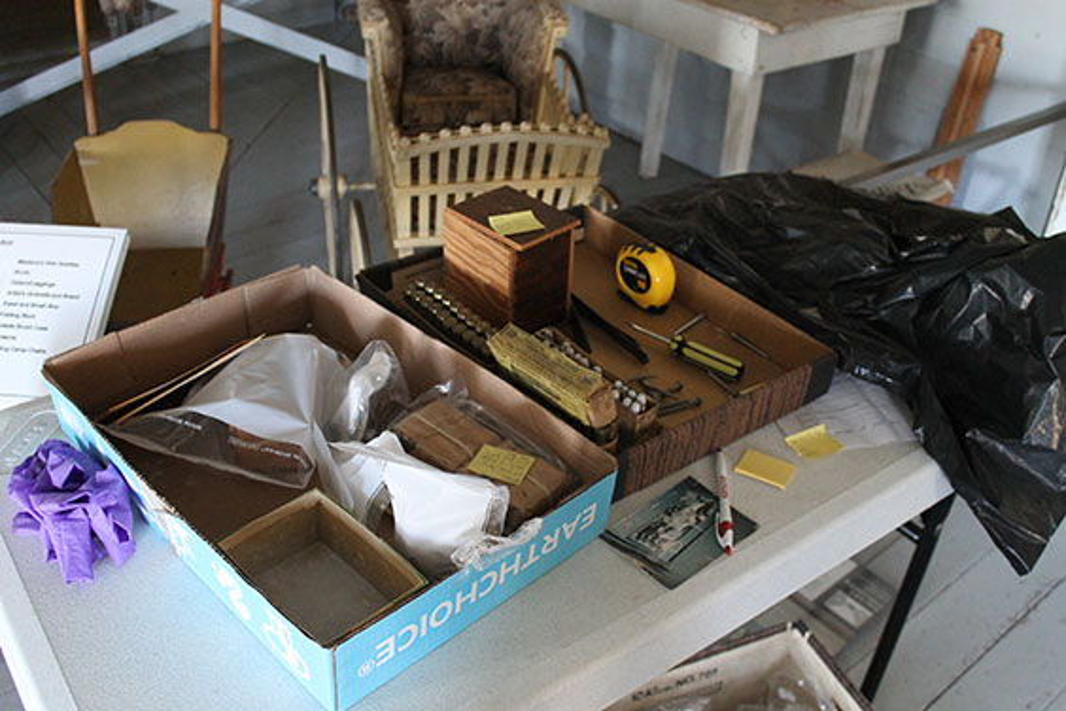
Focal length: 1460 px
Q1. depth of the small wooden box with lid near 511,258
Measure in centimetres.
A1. 156.4 centimetres.

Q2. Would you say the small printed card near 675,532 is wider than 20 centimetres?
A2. Nope.

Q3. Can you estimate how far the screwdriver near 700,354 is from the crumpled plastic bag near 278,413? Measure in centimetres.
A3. 47.4 centimetres.

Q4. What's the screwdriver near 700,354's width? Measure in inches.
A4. 0.9 inches.

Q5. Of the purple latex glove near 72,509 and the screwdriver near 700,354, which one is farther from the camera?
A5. The screwdriver.

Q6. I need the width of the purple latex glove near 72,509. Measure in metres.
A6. 0.105 metres.

